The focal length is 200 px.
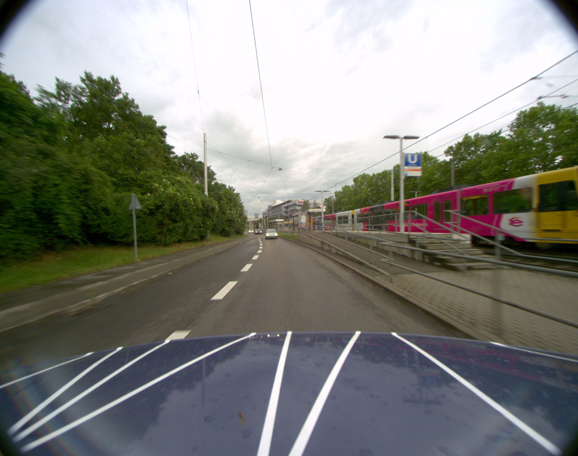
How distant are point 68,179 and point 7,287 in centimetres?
367

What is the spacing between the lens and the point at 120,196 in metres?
11.8

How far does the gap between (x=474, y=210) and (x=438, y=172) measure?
113ft

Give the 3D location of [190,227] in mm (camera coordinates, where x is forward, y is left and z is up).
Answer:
(16973, 8355, 203)

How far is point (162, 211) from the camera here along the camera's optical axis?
1170 centimetres

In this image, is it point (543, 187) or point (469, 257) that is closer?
point (469, 257)

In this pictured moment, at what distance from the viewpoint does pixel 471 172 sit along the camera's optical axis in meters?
31.3

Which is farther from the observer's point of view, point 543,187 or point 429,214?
point 429,214

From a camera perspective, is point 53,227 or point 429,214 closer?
point 53,227

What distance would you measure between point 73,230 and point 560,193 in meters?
19.2

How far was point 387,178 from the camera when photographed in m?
53.2

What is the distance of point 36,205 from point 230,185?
144ft

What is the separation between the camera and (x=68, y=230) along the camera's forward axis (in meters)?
7.65

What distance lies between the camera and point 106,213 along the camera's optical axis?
9.52 metres

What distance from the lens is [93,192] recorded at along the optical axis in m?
7.63

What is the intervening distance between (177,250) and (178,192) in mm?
3869

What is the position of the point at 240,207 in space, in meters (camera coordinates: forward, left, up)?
(30.69, 7.45, 3.38)

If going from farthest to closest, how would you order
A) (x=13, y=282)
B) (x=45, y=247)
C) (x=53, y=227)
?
(x=45, y=247)
(x=53, y=227)
(x=13, y=282)

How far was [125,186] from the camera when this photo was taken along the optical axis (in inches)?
488

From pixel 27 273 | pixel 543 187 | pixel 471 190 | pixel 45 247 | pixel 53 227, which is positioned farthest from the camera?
pixel 471 190

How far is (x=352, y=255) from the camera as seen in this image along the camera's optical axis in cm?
876

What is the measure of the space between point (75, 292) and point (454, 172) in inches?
1764

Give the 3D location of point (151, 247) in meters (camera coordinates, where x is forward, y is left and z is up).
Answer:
(13.11, 8.99, -1.13)
